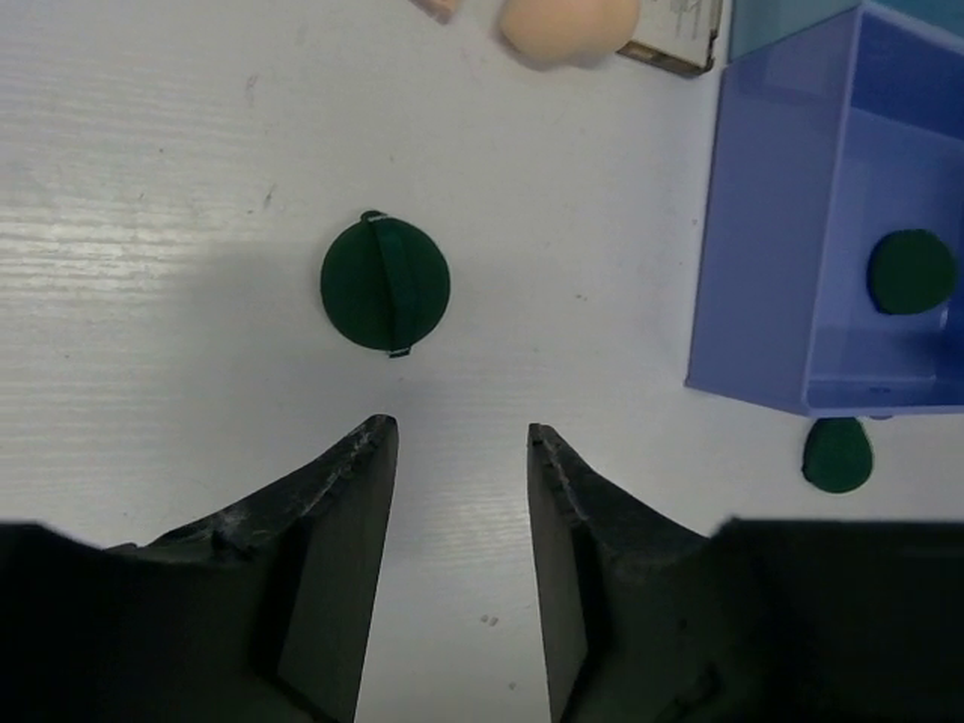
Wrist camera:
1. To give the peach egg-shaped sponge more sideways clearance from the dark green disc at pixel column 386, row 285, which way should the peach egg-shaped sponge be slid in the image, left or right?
right
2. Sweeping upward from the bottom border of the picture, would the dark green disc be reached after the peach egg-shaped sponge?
no
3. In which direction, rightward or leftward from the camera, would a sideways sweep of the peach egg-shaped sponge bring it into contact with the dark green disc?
leftward
